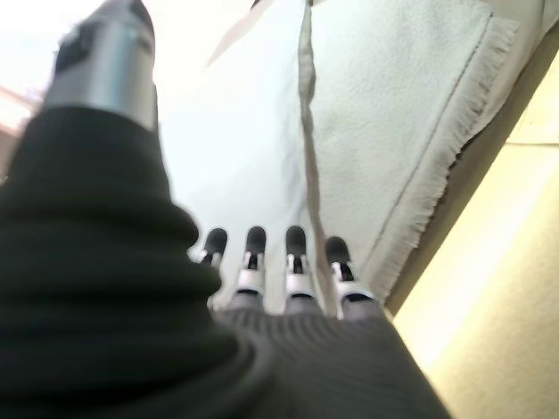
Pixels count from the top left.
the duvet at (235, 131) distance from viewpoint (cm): 67.2
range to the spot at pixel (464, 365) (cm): 56.6
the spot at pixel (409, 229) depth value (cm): 52.0
